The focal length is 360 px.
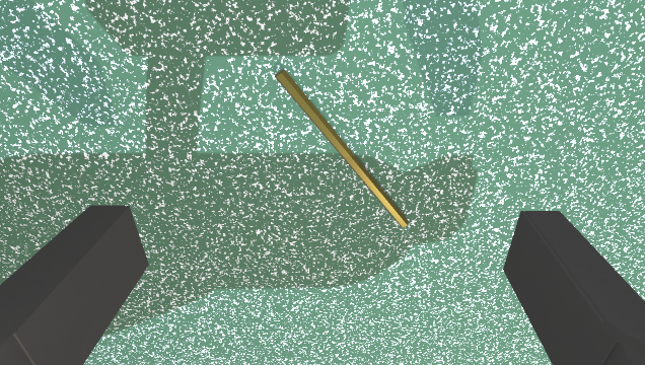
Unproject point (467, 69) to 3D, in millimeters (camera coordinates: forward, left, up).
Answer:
(113, -46, 36)

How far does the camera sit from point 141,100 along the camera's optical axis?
0.397ft

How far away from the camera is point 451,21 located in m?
0.105

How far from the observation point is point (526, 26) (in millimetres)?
105

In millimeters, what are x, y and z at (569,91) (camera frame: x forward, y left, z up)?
(116, -82, 30)

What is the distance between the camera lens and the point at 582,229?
0.149m

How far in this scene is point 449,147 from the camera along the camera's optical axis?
12.8 cm

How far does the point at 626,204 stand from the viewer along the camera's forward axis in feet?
0.464

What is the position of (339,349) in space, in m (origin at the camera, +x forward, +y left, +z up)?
(0.197, -0.009, -0.089)

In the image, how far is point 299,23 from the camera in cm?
10.6

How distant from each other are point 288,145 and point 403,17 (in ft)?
0.184

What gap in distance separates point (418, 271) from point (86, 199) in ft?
0.455

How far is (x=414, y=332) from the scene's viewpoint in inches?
7.44

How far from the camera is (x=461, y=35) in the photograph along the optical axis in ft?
0.351

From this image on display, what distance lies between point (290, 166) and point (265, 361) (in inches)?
4.96
